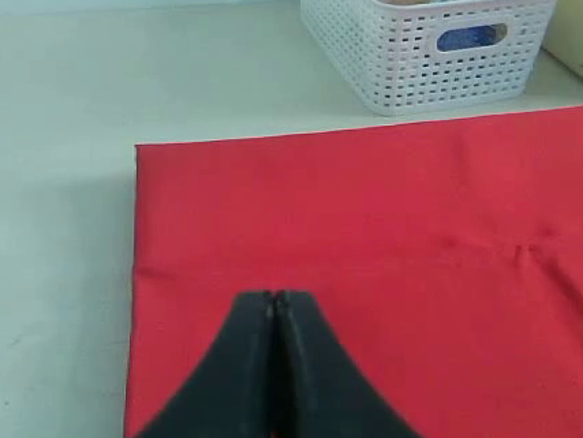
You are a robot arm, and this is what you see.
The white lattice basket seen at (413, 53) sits 18 inches from the camera.
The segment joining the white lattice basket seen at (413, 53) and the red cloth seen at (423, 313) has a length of 8 inches.
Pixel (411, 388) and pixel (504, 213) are 5 inches apart.
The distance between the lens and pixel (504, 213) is 16 inches.
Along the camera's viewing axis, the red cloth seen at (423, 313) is 14 inches out.
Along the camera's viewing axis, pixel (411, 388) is 12 inches out.
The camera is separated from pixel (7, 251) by 15 inches.
